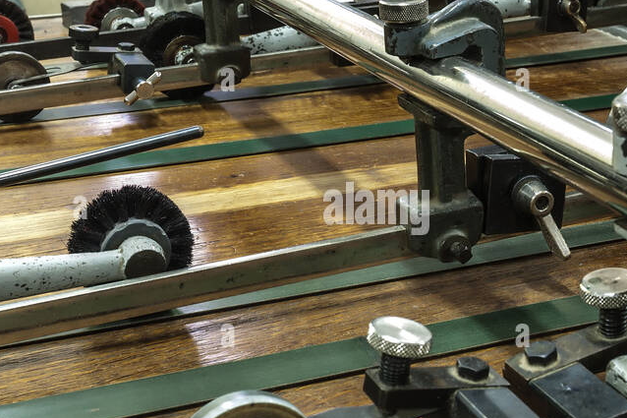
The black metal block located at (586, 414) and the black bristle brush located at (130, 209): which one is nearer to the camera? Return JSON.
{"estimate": "black metal block"}

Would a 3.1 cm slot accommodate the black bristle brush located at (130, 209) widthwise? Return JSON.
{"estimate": false}

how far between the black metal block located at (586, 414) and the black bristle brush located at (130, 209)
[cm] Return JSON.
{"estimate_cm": 28}

